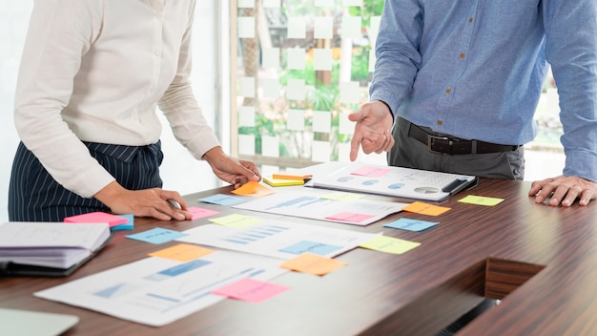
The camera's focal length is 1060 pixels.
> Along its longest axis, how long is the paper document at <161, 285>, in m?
0.336m
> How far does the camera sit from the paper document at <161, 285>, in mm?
1425mm
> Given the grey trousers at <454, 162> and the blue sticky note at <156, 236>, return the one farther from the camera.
The grey trousers
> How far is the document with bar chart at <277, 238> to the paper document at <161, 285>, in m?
0.287m
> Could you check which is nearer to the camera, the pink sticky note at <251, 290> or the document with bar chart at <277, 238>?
The pink sticky note
